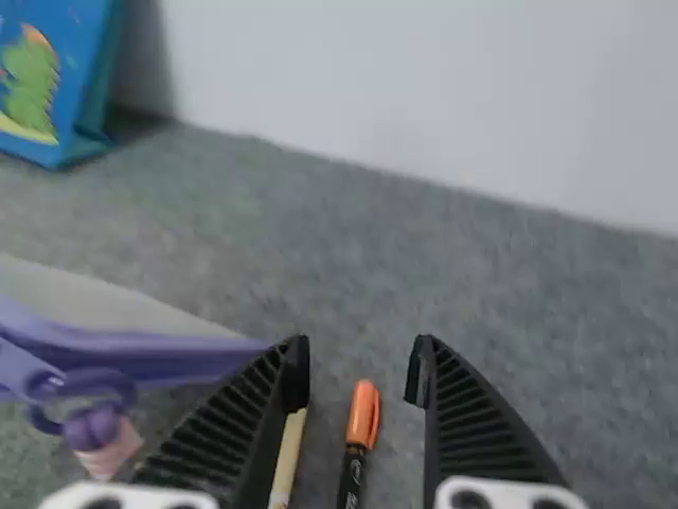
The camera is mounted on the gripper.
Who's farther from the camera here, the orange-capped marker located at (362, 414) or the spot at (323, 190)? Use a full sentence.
Between the orange-capped marker located at (362, 414) and the spot at (323, 190), the greater distance from the camera belongs to the spot at (323, 190).
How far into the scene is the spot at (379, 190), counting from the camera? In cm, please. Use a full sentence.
The spot at (379, 190) sits 46.4 cm from the camera.
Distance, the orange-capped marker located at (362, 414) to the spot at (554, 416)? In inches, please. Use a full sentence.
The actual distance between the orange-capped marker located at (362, 414) and the spot at (554, 416) is close to 4.6 in.
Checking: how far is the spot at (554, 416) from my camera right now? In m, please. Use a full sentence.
The z-distance from the camera to the spot at (554, 416) is 0.290 m.
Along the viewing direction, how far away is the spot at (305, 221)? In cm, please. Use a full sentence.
The depth of the spot at (305, 221) is 42.4 cm.
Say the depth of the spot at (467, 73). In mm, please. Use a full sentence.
The estimated depth of the spot at (467, 73) from the camera is 408 mm.
